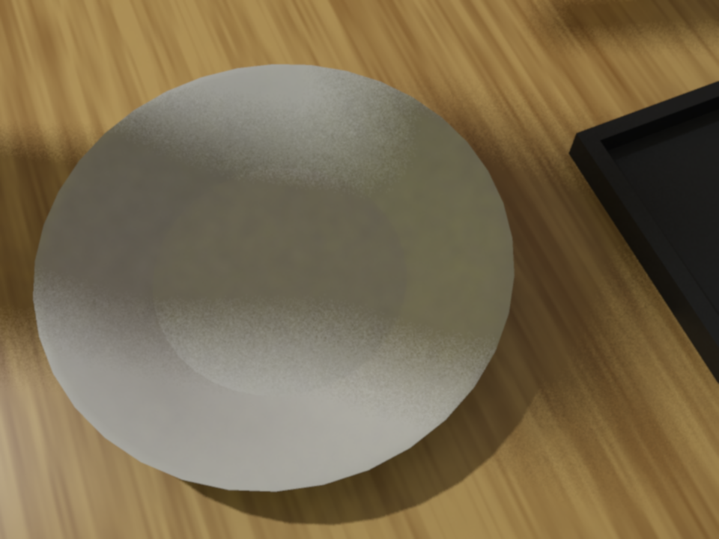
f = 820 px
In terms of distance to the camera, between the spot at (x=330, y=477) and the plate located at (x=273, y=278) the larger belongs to the plate located at (x=273, y=278).
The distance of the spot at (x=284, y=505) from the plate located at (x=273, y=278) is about 81 millimetres.
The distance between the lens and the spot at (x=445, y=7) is 364 millimetres.
